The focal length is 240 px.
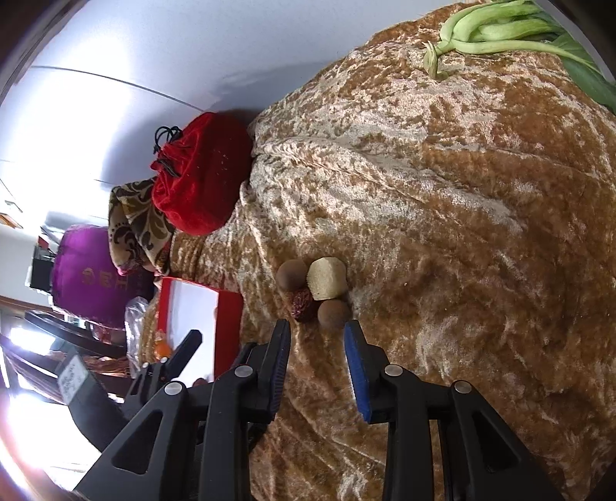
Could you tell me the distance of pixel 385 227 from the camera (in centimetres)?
13.9

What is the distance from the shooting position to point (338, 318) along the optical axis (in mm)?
152

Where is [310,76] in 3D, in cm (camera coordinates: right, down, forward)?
(-0.5, -22.8, 22.1)

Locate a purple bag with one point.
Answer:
(89, 269)

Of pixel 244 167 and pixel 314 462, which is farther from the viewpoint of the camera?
pixel 244 167

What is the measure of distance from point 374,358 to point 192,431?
0.074 metres

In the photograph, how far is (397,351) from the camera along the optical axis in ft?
0.429

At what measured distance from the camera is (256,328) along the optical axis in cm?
21.4

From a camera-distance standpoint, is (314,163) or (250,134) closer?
(314,163)

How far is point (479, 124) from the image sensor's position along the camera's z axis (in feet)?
0.320

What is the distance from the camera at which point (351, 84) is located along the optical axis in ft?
0.559

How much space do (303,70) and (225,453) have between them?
0.326 m

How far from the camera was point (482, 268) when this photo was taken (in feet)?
0.333

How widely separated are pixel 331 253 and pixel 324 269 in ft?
0.059

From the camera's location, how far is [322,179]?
0.183 meters

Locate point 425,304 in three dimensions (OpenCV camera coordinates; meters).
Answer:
(0.063, 0.022, 0.123)

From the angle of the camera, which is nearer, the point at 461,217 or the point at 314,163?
the point at 461,217

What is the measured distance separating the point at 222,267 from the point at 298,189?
141mm
